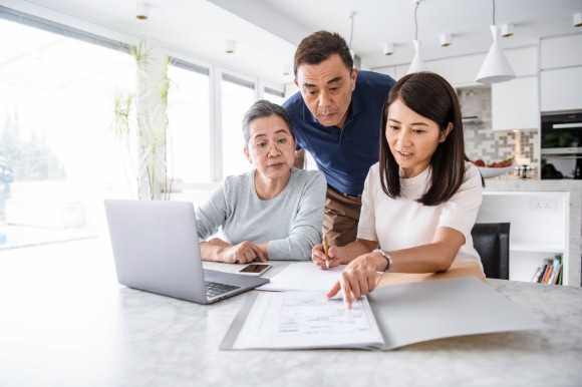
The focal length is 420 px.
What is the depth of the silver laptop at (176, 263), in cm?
89.5
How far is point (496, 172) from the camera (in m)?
2.619
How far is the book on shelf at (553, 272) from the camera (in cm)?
265.2
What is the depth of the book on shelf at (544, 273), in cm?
271.7
